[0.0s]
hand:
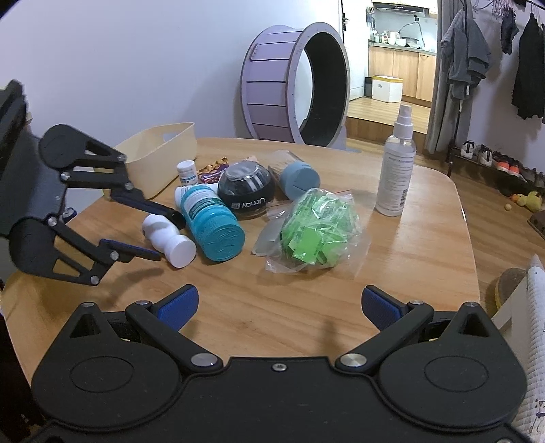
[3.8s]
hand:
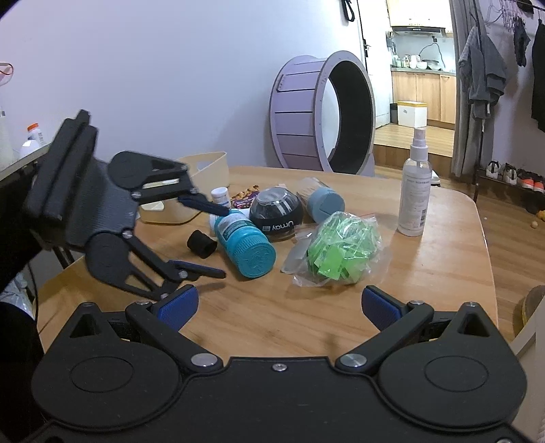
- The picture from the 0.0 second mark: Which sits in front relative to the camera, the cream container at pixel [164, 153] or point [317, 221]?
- Point [317, 221].
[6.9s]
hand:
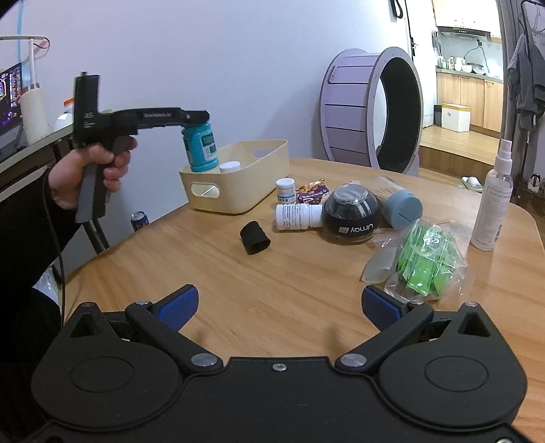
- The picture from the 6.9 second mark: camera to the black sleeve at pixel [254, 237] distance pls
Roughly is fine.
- Depth: 30cm.
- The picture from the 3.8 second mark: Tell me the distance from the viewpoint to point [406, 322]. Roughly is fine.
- Approximately 7cm.
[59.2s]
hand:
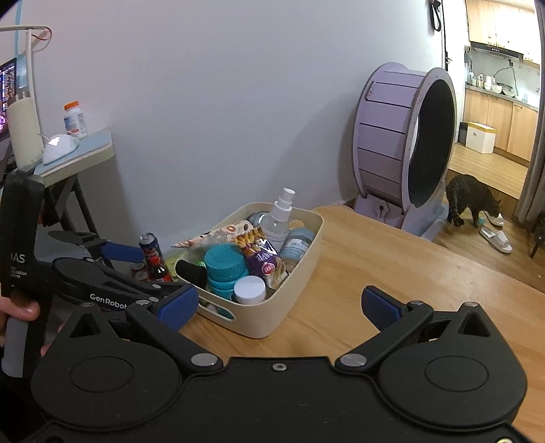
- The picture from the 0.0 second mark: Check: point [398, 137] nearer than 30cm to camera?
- Yes.
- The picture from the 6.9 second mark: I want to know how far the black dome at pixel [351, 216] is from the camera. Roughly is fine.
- Approximately 27cm.
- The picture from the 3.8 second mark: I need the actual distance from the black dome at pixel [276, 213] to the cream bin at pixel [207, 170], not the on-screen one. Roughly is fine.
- Close to 19cm.
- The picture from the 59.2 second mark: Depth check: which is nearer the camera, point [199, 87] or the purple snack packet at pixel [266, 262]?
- The purple snack packet at pixel [266, 262] is nearer.
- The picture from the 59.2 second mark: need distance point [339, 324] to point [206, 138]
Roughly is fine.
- Best guess: 75cm.
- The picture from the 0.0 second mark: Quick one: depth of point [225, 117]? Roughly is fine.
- Close to 124cm.
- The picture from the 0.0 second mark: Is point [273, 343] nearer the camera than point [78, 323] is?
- No.
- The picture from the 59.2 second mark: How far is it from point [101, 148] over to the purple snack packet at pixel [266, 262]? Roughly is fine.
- Roughly 27cm.
